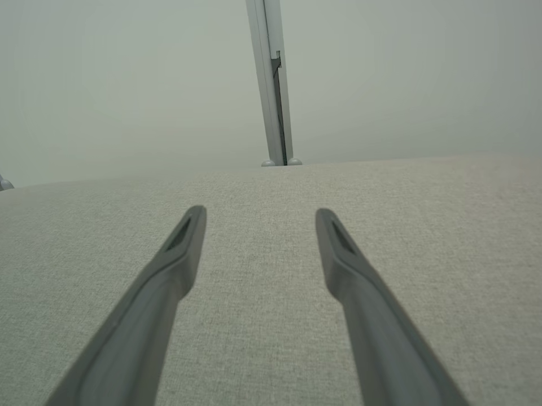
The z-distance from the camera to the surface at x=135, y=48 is 631 millimetres.
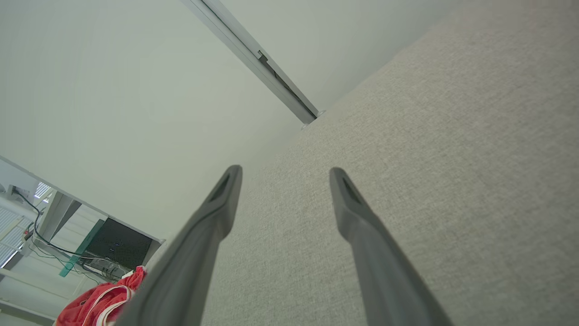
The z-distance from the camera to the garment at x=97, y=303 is 395 millimetres.
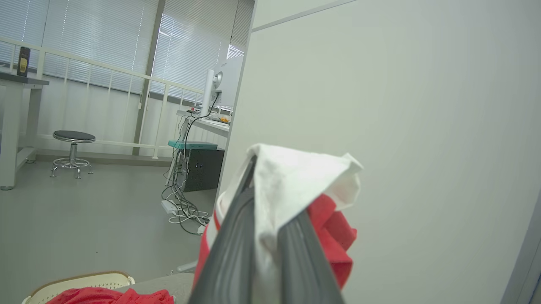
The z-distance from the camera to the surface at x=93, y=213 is 1424 millimetres.
